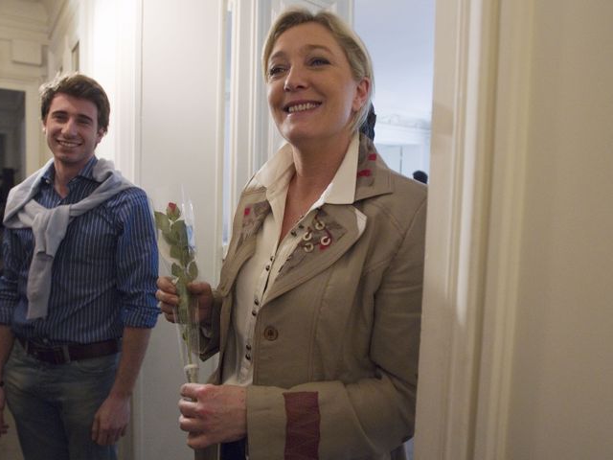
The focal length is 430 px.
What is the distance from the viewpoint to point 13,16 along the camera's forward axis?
384 centimetres

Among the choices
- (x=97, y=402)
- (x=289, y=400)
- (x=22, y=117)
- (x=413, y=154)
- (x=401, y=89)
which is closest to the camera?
(x=289, y=400)

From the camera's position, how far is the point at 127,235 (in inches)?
58.2

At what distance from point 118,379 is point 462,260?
1305 mm

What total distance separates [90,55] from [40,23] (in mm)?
1939

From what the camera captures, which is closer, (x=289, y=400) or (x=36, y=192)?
(x=289, y=400)

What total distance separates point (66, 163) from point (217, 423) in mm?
1200

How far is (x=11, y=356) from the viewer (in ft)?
5.04

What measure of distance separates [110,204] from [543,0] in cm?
140

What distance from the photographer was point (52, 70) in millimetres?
3865

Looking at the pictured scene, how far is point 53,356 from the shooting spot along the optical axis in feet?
4.69

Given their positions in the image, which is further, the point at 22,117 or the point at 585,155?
the point at 22,117

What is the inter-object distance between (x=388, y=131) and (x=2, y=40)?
23.1ft

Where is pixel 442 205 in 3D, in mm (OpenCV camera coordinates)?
(194, -35, 618)

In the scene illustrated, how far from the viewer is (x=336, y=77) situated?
952 mm

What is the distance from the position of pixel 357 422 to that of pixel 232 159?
132 centimetres

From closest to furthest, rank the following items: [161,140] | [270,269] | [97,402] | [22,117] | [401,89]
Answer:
[270,269] → [97,402] → [161,140] → [22,117] → [401,89]

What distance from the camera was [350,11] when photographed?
204 centimetres

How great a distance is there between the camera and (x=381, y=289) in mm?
809

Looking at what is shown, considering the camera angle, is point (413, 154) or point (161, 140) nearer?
point (161, 140)

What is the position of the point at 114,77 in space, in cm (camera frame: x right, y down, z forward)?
(-95, -75, 213)

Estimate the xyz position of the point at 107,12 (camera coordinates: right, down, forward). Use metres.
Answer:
(-1.03, -1.12, 2.23)

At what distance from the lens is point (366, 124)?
1127 millimetres
